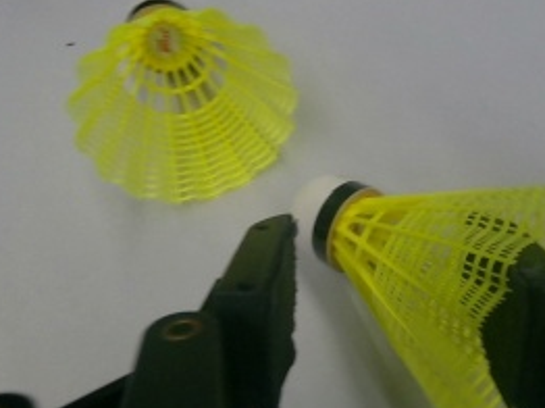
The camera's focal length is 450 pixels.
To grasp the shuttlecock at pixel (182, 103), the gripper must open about 6.8 centimeters.
